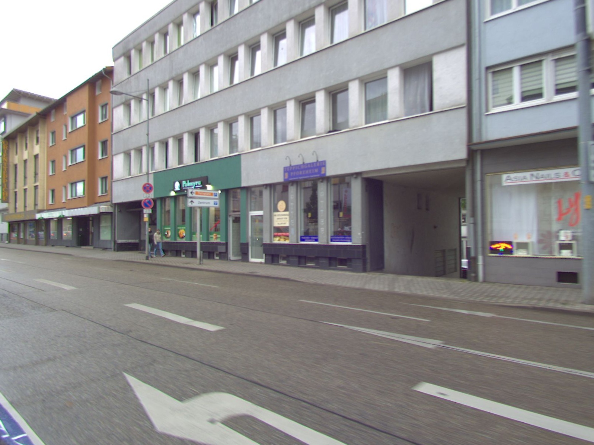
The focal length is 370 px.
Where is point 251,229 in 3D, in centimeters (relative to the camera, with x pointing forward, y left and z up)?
(1761, 220, -33)

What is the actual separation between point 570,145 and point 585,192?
230cm

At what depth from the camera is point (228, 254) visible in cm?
1854

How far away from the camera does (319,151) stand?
48.2 feet

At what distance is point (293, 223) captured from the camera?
51.6 feet

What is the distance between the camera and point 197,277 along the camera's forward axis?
531 inches

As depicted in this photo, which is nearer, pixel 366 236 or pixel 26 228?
pixel 366 236

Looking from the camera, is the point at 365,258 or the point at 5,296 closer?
the point at 5,296

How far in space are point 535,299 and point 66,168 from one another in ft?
112

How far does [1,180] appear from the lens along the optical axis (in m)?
43.0

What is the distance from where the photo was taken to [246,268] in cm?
1600

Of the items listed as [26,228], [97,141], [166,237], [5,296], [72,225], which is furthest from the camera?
[26,228]

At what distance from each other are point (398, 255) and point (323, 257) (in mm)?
3518

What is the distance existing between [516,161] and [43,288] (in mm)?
13266

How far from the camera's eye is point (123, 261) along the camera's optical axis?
21.3m

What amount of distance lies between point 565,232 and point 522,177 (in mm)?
1758

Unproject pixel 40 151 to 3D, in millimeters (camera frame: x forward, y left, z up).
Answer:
(36504, 25870, 6992)

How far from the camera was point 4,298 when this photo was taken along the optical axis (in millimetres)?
7821

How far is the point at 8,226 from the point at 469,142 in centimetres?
5228

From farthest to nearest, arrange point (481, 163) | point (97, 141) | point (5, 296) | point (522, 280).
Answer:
1. point (97, 141)
2. point (481, 163)
3. point (522, 280)
4. point (5, 296)

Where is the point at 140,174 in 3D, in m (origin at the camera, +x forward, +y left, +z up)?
(24.78, 10.65, 3.13)

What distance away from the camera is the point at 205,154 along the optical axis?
19.6m

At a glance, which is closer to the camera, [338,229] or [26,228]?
[338,229]
